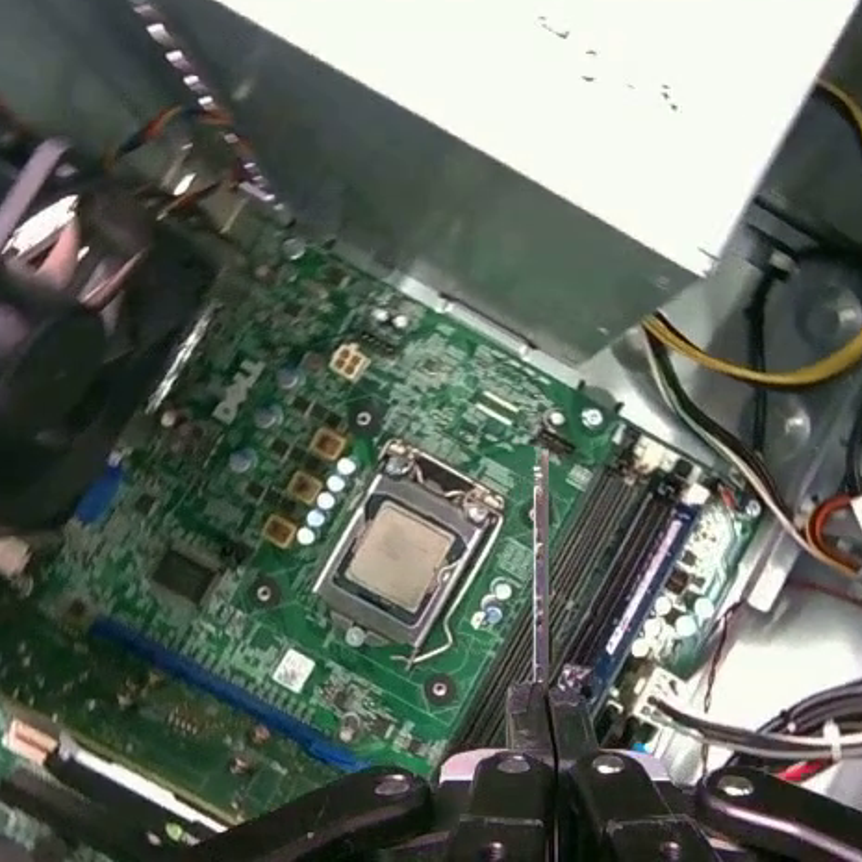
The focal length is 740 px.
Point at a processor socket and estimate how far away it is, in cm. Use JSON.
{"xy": [423, 523], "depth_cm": 27.4}
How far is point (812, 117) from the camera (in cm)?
23.4
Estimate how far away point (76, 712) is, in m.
0.208
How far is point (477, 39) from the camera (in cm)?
14.5
